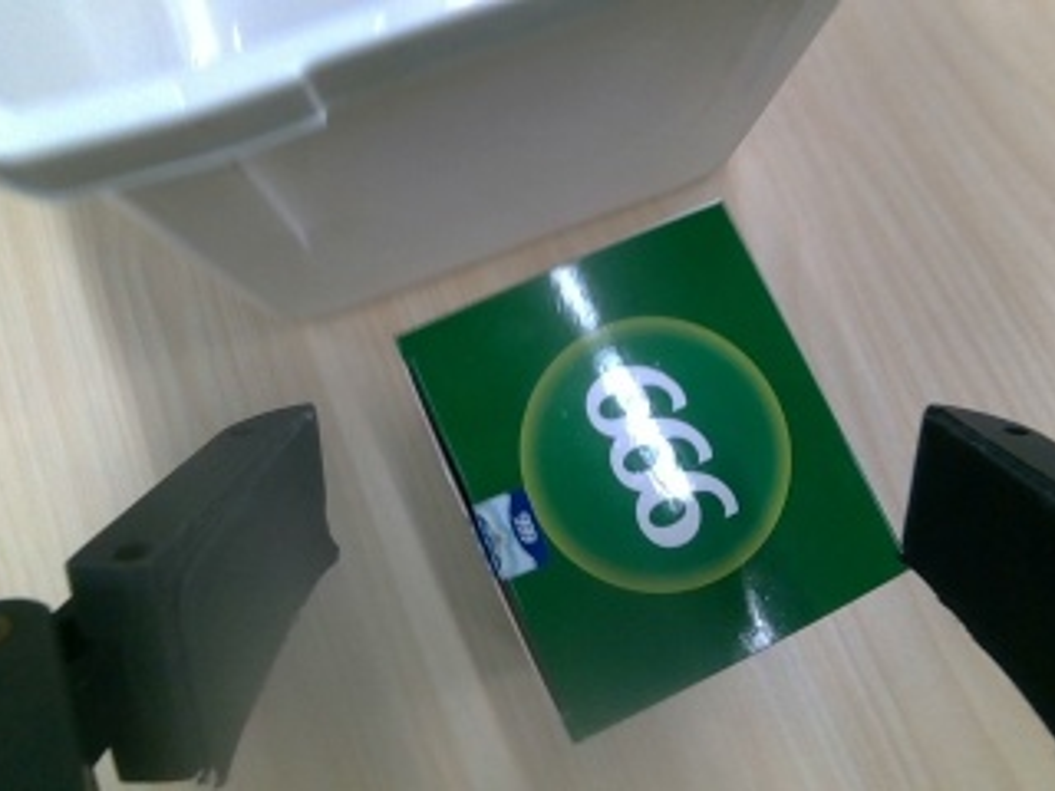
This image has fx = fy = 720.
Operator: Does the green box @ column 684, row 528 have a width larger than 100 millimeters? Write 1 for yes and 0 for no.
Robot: 0
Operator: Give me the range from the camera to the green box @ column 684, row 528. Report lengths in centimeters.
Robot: 13.6 centimeters
